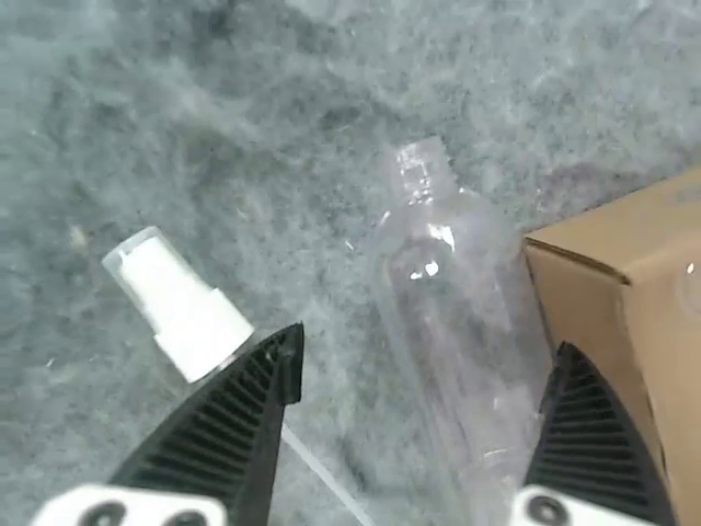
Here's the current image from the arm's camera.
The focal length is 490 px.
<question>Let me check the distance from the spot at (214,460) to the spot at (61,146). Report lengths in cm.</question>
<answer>10.5 cm.</answer>
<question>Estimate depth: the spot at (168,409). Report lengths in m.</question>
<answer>0.159 m.</answer>
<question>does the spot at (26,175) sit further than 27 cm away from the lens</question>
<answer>No.</answer>
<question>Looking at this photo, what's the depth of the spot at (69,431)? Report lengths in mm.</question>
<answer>158 mm.</answer>
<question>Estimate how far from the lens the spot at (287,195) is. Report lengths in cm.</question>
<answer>15.2 cm.</answer>
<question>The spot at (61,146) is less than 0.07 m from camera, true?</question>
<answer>No.</answer>
